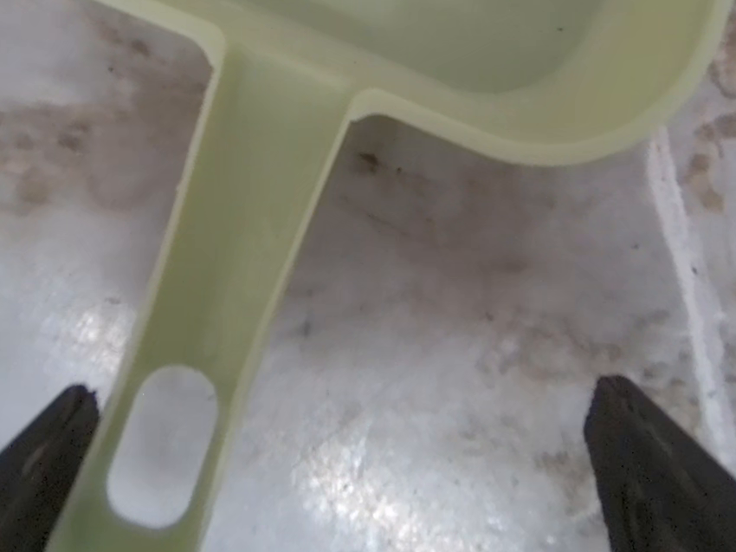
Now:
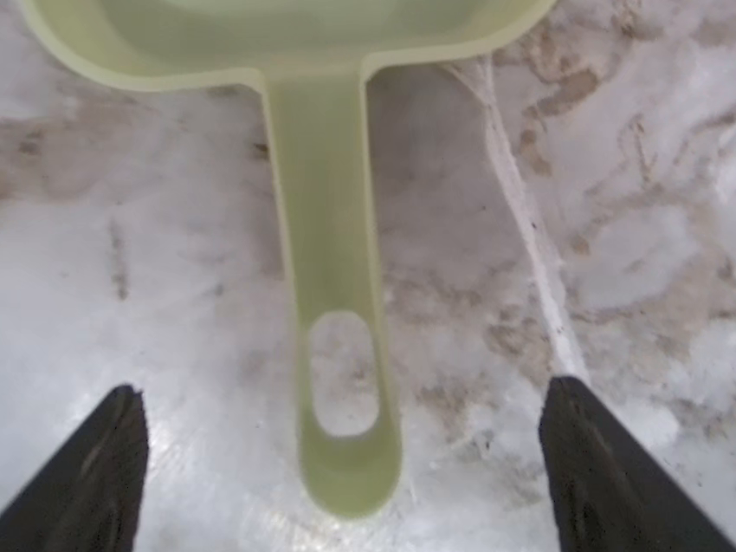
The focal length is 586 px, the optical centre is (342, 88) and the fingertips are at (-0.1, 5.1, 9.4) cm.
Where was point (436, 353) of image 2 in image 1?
[563, 414]
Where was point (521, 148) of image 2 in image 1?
[689, 176]
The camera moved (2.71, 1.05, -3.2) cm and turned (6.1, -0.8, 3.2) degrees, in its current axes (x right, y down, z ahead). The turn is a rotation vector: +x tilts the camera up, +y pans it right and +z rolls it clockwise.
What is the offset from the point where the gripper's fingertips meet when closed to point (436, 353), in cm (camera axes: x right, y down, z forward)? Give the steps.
Match in image 1: (563, 414)
Lens distortion: small
With the camera's turn undone = (563, 414) rotated by (-6.1, 0.8, -3.2) degrees = (609, 489)
Parallax in x = 609 − 436 = 173 px
Pixels from centre = 609 − 342 = 267 px
Depth = (focal length × move right − pixels from centre × move ahead) ÷ parallax = (586 × 2.71 − 267 × (-3.2)) ÷ 173 = (1588.06 − (-854.4)) ÷ 173 = 2442.46 ÷ 173 = 14.1 cm
Right of the camera ≈ 2.3 cm
Down from the camera ≈ 5.9 cm
Offset = (right, down, depth) − fingertips = (2.3, 5.9, 14.1) − (-0.1, 5.1, 9.4) = (2.4, 0.8, 4.7) cm
Between the fingers? no
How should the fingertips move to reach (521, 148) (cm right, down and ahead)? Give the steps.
Match in image 1: (689, 176)
Lens distortion: small
With the camera's turn undone = (689, 176) rotated by (-6.1, 0.8, -3.2) degrees = (714, 222)
Parallax in x = 714 − 521 = 193 px
Pixels from centre = 714 − 342 = 372 px
Depth = (focal length × move right − pixels from centre × move ahead) ÷ parallax = (586 × 2.71 − 372 × (-3.2)) ÷ 193 = (1588.06 − (-1190.4)) ÷ 193 = 2778.46 ÷ 193 = 14.4 cm
Right of the camera = (x − centre x) × depth ÷ focal length = (521 − 342) × 14.4 ÷ 586 = 4.4 cm
Down from the camera = (y − centre y) × depth ÷ focal length = (148 − 88) × 14.4 ÷ 586 = 1.5 cm
Offset = (right, down, depth) − fingertips = (4.4, 1.5, 14.4) − (-0.1, 5.1, 9.4) = (4.5, -3.6, 5.0) cm
Between the fingers? no
